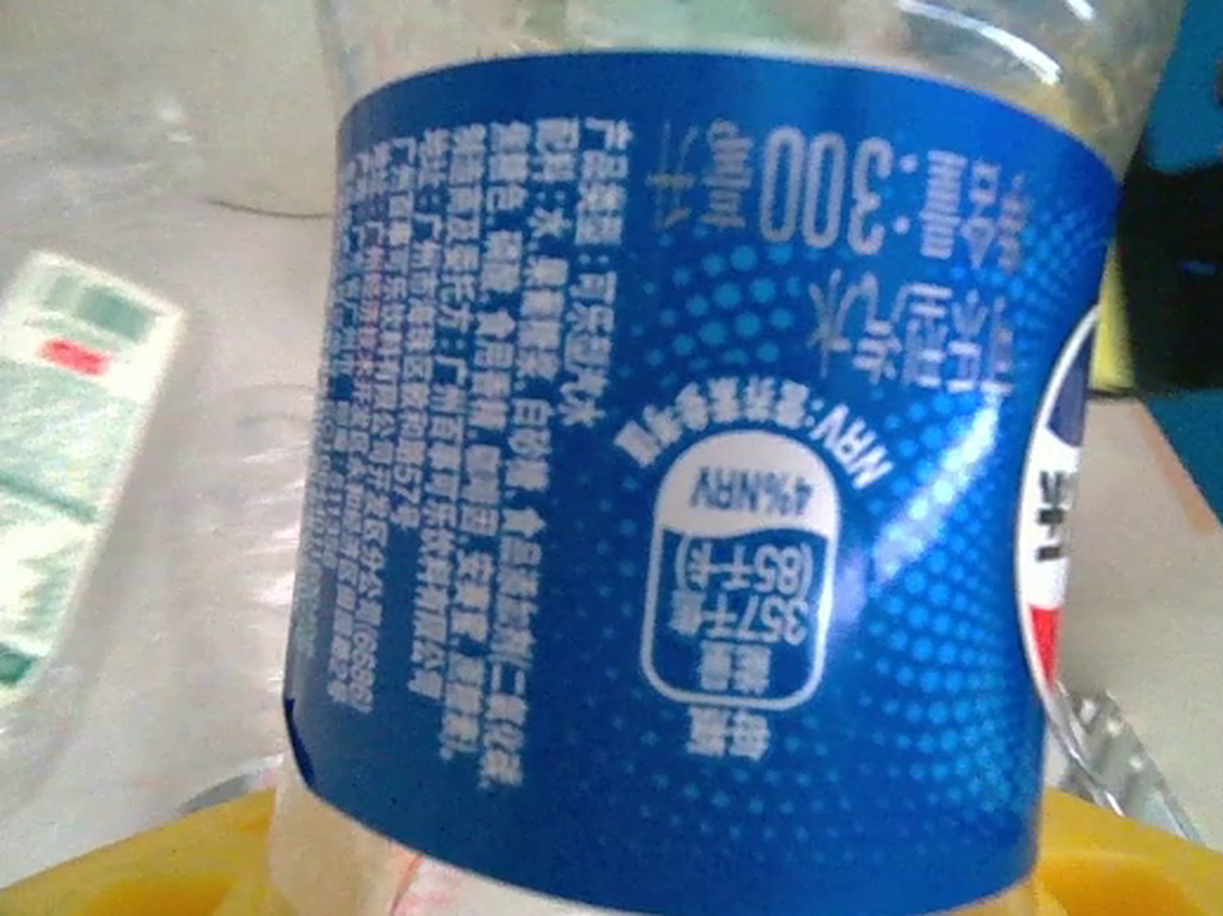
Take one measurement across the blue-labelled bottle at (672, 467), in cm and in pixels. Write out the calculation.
Actual size ≈ 5.4 cm
Opposite edges: (315, 449), (1072, 488)
Apparent size = sqrt((1072 - 315)^2 + (488 - 449)^2) = 758 px
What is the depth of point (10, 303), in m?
0.219
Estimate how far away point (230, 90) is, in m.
0.304
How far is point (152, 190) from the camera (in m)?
0.324
